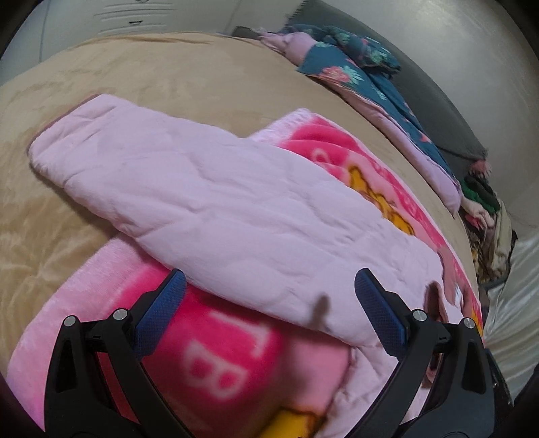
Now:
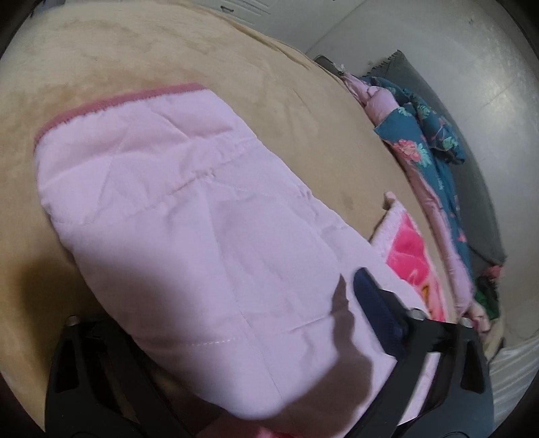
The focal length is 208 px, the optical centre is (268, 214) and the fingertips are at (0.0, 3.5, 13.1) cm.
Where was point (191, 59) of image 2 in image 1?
[98, 82]
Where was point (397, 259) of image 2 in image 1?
[293, 143]
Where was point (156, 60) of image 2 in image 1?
[74, 94]
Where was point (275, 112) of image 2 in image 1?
[162, 86]
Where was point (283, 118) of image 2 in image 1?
[168, 87]
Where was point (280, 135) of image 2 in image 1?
[161, 98]
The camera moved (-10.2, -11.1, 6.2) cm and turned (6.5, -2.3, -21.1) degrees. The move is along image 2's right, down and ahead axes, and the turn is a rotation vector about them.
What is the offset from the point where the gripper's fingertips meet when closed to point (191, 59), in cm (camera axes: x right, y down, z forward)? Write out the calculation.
Match in image 1: (98, 82)
Lens distortion: too large to triangulate
Depth by eye ≈ 20.1 cm
Right of the camera ≈ -10.0 cm
Down from the camera ≈ -20.2 cm
Offset = (right, down, depth) − fingertips = (-10.0, -20.2, 20.1) − (0.0, 3.5, 13.1) = (-10.0, -23.7, 7.0) cm
Between the fingers? no
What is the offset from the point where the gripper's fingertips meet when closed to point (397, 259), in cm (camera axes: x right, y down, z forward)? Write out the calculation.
Match in image 1: (293, 143)
Lens distortion: too large to triangulate
Depth by eye ≈ 23.7 cm
Right of the camera ≈ 17.4 cm
Down from the camera ≈ 6.1 cm
Offset = (right, down, depth) − fingertips = (17.4, 6.1, 23.7) − (0.0, 3.5, 13.1) = (17.4, 2.6, 10.6) cm
Between the fingers? no
